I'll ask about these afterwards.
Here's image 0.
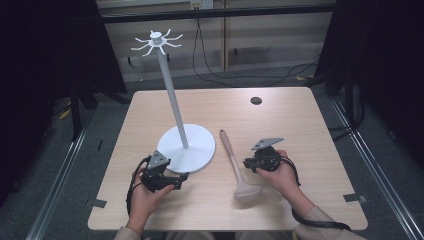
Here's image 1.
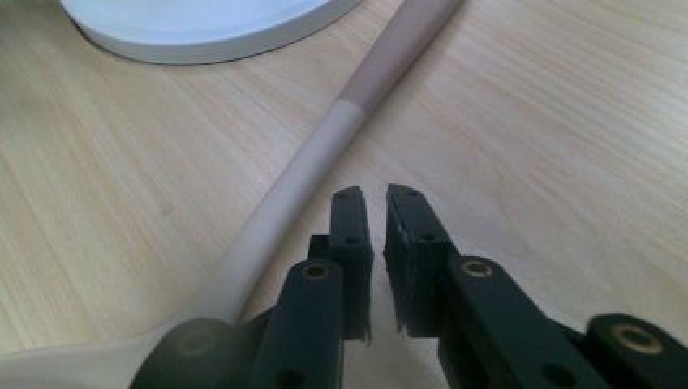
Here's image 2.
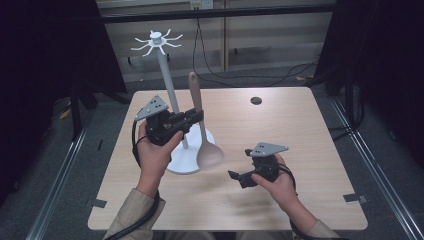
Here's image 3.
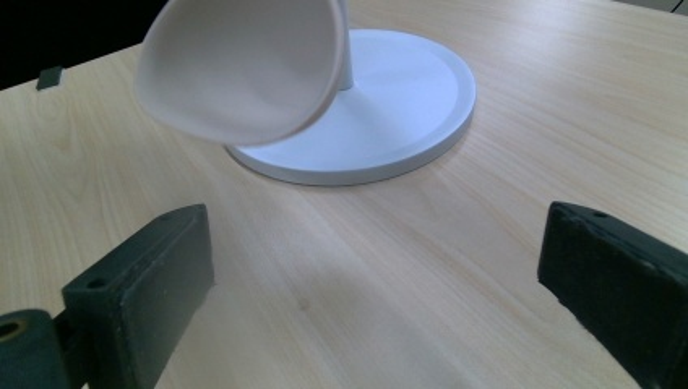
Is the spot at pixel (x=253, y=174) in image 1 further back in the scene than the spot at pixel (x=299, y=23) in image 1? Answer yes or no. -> No
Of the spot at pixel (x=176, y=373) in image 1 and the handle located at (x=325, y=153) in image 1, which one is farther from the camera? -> The handle located at (x=325, y=153) in image 1
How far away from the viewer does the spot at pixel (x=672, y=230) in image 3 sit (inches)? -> About 7.2 inches
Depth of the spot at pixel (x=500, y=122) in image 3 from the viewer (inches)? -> About 10.2 inches
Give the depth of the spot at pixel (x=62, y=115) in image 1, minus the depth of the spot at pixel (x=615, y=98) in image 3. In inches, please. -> -3.6 inches
